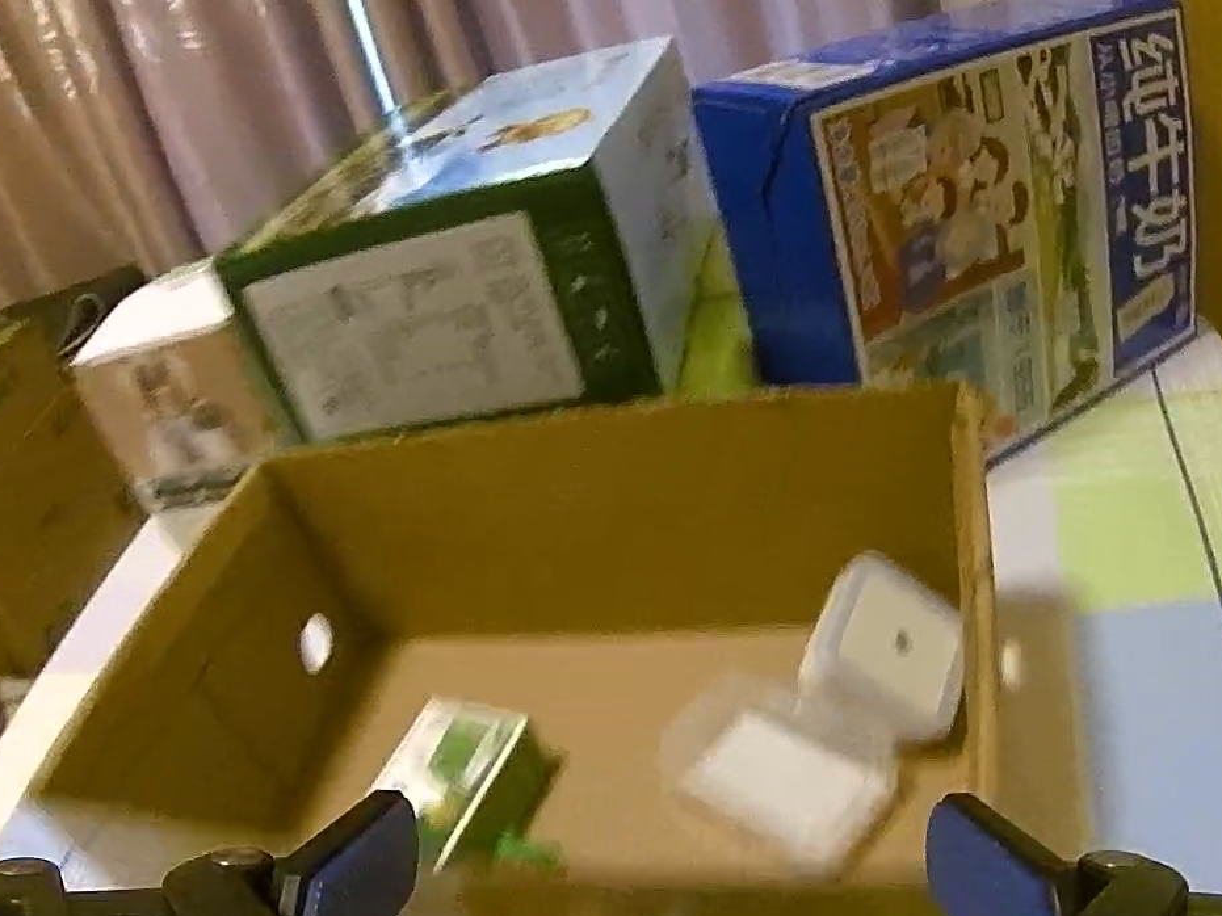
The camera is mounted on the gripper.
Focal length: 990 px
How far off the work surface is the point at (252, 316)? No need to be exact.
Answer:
7 inches
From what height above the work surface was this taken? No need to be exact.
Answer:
13 inches
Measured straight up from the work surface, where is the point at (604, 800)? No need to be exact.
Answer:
0 inches
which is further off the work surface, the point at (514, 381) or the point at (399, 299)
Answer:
the point at (399, 299)
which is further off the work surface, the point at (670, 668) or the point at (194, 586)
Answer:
the point at (194, 586)
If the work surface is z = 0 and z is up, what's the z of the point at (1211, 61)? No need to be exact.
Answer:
7 inches
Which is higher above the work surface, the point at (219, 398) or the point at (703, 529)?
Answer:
the point at (219, 398)
